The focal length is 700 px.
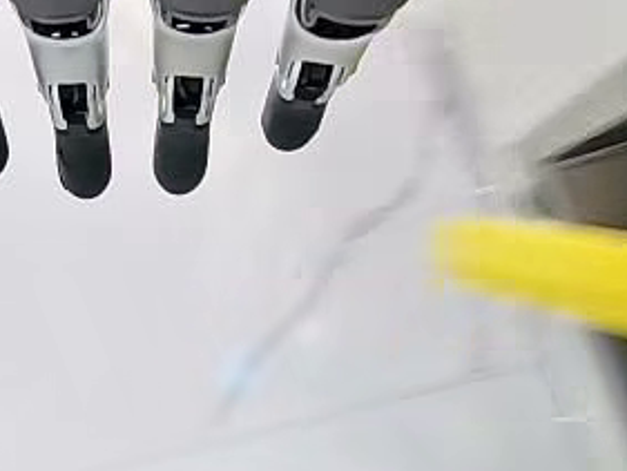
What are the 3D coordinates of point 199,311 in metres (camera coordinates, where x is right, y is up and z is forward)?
(-0.107, -0.075, 0.678)

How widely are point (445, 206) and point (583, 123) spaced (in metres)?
0.27

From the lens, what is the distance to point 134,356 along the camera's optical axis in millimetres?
677

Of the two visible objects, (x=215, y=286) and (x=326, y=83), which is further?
(x=215, y=286)

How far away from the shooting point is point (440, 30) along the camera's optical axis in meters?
0.64

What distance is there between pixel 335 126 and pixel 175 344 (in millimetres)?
256

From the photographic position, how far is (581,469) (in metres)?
0.67

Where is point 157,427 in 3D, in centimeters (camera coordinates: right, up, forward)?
(-15.0, -19.2, 67.5)

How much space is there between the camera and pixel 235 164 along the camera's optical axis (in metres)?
0.68

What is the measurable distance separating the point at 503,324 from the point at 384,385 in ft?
0.37

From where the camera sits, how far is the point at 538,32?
0.45m

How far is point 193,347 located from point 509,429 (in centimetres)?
28.7

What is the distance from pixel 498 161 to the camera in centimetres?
62.7

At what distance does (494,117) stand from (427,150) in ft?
0.30

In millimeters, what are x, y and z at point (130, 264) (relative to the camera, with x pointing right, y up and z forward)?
(-177, -29, 679)

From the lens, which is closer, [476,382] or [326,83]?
[326,83]

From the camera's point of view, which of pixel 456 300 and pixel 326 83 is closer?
pixel 326 83

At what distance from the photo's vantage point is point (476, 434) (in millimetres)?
673

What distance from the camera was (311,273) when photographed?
0.68 meters

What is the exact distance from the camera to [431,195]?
67.5 cm

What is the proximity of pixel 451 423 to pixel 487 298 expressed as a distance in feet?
0.38
